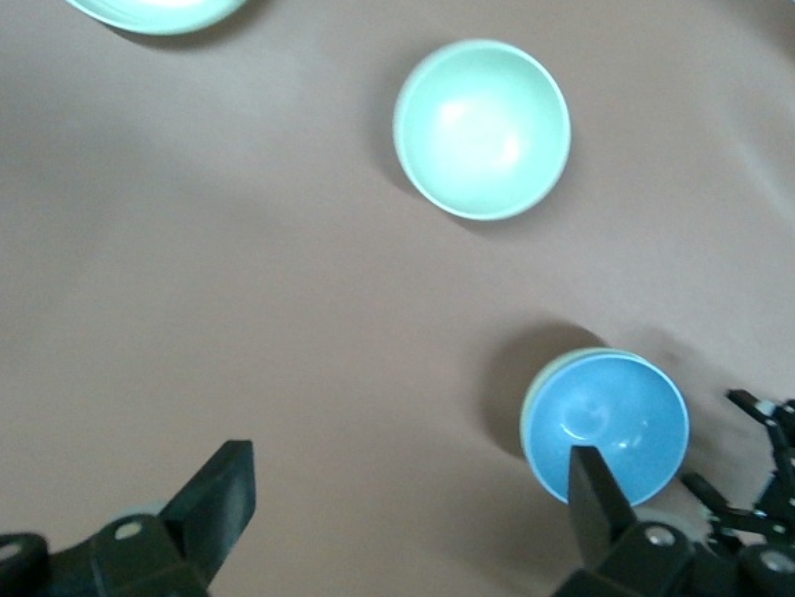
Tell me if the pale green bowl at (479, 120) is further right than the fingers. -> yes
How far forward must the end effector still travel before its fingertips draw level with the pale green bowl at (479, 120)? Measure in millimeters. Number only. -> 306
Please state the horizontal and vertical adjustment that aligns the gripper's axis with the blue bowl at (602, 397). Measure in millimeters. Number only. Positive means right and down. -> 152, 80
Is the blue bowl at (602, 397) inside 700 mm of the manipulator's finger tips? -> yes
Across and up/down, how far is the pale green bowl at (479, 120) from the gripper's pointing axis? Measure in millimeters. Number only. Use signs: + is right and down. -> 38, -164
